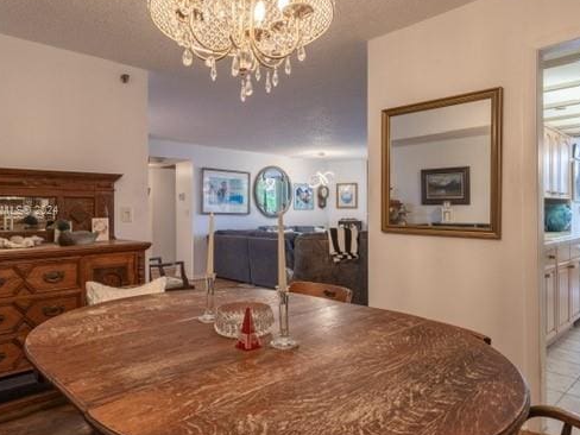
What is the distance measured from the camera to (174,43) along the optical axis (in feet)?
9.50

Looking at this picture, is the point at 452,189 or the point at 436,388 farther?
the point at 452,189

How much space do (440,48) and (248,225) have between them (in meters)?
6.01

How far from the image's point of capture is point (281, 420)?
823mm

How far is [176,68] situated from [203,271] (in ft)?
14.4

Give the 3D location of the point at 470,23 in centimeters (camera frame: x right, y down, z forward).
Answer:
(107, -116, 245)

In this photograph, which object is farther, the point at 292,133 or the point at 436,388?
the point at 292,133

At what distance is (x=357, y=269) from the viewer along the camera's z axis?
457 centimetres

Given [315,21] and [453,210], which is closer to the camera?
[315,21]

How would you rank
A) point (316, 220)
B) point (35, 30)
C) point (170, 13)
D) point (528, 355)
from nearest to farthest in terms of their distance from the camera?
point (170, 13)
point (528, 355)
point (35, 30)
point (316, 220)

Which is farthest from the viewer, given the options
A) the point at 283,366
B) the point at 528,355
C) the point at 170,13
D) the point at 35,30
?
the point at 35,30

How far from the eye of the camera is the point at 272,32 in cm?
177

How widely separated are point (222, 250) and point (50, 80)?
167 inches

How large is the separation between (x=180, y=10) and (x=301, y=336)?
1.33 meters

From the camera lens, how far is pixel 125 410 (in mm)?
844

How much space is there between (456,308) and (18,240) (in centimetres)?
280

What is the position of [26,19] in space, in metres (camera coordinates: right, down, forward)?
(-1.66, -1.25, 2.49)

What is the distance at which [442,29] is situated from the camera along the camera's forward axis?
257 centimetres

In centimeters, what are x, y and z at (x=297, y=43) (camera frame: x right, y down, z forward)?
(3, -75, 173)

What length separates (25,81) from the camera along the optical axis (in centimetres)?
281

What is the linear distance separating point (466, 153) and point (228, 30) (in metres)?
1.60

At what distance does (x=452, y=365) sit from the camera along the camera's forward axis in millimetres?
1125

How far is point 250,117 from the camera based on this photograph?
526 cm
